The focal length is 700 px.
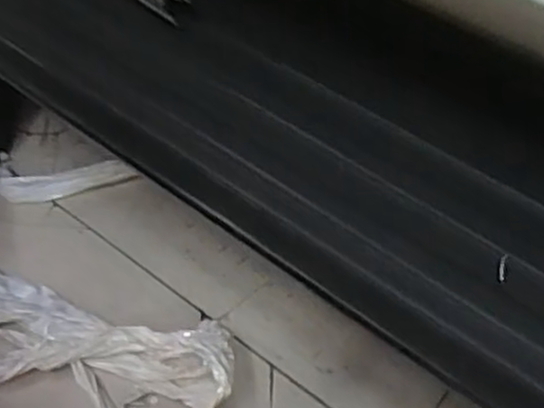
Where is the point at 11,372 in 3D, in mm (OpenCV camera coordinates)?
(-252, 162, 651)

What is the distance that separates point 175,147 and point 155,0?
0.336 ft

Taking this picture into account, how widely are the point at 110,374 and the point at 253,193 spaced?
41.7 cm

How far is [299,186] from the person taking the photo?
1.023 ft

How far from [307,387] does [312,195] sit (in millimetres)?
397

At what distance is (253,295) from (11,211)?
1.012ft

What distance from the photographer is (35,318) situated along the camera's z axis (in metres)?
0.692

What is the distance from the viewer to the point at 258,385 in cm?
66.3

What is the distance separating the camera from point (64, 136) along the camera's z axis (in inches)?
34.83

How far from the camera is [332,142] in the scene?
332 mm

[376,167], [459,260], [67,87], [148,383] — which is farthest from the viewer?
[148,383]

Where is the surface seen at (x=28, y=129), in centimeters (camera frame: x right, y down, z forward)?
(-31.3, -9.5, 88.9)

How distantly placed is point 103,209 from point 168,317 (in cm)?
17.2

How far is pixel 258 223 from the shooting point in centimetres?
30.1

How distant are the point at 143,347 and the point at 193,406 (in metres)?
0.082

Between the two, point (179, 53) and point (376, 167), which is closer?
point (376, 167)

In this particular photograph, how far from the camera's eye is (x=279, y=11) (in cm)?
37.4

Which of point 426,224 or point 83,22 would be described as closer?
point 426,224

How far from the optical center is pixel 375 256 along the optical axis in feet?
0.953

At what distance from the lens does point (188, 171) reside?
0.321m

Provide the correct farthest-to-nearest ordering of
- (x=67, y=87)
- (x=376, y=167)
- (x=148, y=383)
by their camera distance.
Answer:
(x=148, y=383)
(x=67, y=87)
(x=376, y=167)

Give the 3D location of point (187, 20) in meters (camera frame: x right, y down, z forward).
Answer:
(-0.047, -0.099, 0.385)

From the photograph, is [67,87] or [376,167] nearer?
[376,167]
